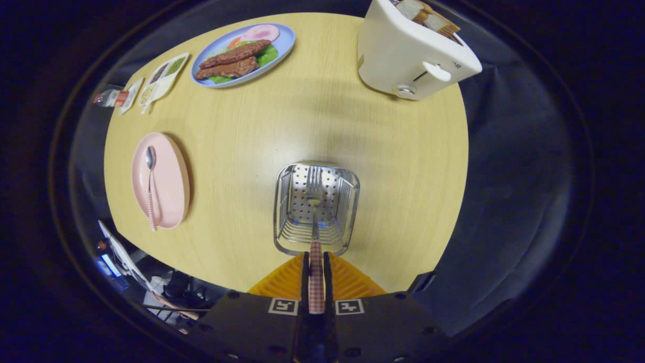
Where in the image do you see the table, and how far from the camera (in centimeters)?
(x=308, y=116), 23.4 cm
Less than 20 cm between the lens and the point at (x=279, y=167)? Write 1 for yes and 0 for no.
0
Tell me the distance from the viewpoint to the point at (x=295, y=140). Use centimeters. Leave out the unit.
23.9
